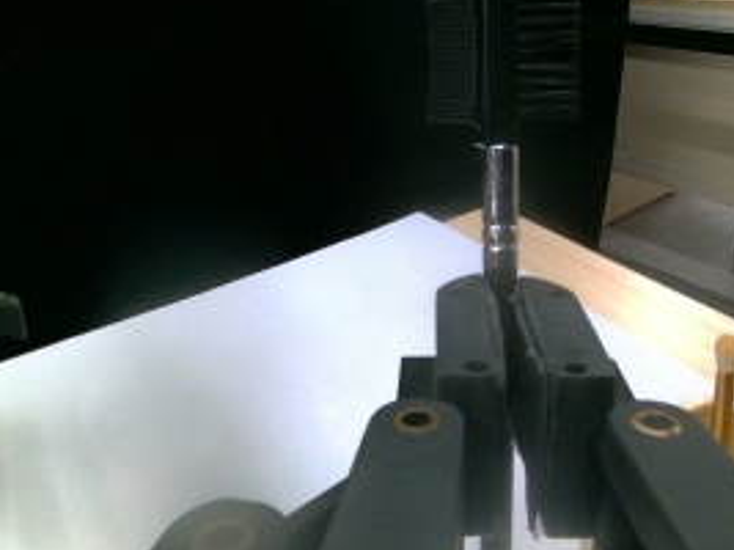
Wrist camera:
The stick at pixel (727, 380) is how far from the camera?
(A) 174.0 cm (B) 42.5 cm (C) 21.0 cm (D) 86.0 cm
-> C
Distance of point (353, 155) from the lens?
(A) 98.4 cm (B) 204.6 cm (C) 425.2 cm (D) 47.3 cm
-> A
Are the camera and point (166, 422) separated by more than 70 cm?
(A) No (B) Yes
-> A
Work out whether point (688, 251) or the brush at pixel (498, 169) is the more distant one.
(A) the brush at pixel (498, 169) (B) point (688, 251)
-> B
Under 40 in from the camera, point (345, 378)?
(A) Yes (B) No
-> A
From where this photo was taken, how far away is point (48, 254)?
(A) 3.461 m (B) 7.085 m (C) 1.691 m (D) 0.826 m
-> D
